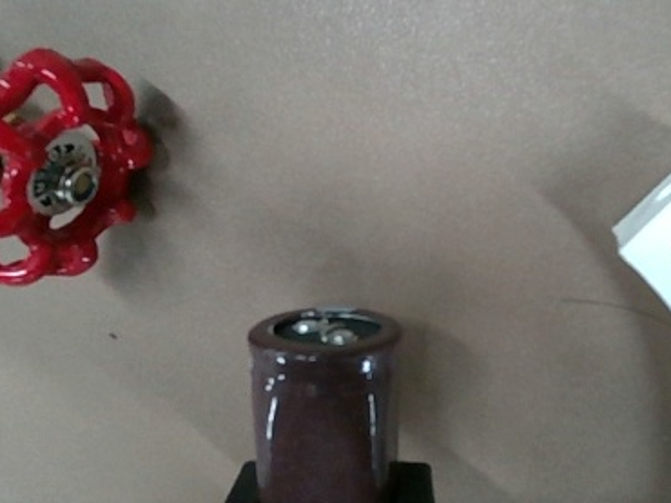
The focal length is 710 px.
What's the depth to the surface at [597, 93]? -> 145mm
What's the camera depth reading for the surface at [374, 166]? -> 161mm
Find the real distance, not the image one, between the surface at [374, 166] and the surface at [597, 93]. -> 51mm
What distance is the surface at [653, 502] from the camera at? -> 157mm
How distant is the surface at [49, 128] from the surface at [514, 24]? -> 97mm
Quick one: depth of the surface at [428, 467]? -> 157mm
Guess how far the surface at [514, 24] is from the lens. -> 147mm
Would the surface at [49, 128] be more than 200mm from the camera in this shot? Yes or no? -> no
